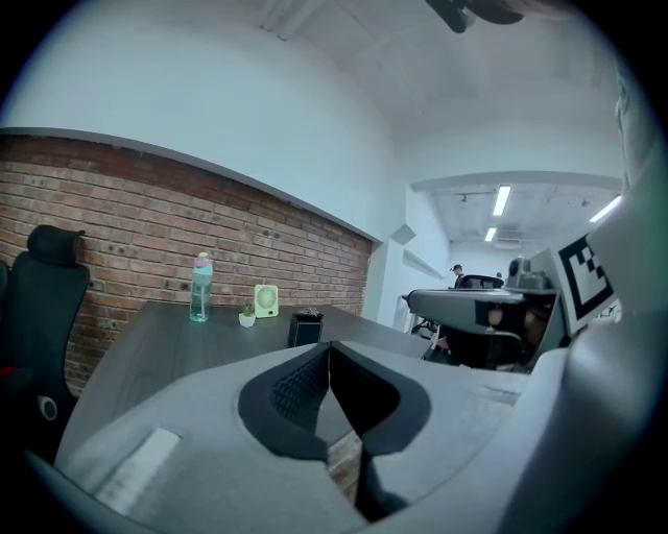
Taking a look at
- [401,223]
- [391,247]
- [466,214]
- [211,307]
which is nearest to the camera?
[211,307]

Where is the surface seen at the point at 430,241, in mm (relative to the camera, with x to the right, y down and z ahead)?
(2034, -481, 2942)

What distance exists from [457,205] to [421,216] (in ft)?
5.95

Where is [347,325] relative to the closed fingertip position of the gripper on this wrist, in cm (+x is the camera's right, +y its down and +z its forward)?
(7.5, 29.1, 73.8)

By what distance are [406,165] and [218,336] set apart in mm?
2230

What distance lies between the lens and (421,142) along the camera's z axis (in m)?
1.47

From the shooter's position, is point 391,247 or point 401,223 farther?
point 391,247

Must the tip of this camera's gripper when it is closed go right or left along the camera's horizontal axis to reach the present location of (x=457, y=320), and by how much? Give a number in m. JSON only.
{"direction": "right", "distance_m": 0.093}

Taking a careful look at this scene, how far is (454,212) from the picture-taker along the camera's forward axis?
3458 millimetres

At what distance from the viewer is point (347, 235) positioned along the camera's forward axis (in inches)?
54.79

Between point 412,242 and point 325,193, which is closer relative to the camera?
point 325,193

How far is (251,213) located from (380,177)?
132.6 cm

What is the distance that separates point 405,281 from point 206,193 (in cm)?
266.2

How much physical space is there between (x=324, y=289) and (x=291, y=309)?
0.35 meters

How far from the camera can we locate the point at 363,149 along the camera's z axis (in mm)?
1271

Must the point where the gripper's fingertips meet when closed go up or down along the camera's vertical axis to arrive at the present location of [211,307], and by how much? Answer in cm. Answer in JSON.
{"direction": "down", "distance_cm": 16.6}

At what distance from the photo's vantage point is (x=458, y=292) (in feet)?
0.36

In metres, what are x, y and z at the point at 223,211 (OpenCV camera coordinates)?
(-0.571, -0.283, 0.714)

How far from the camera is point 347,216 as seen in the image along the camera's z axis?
1.17m

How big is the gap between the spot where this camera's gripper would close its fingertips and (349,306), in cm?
143.7

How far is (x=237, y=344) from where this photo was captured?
0.45 metres

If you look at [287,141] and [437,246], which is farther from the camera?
[437,246]

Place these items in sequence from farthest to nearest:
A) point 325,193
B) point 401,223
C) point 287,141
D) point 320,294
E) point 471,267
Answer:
point 471,267 → point 401,223 → point 320,294 → point 325,193 → point 287,141

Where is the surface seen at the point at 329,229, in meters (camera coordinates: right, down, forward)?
(-0.023, -0.277, 1.239)

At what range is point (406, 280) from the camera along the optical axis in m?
2.48

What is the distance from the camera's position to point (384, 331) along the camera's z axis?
841 mm

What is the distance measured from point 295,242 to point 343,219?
15.61 inches
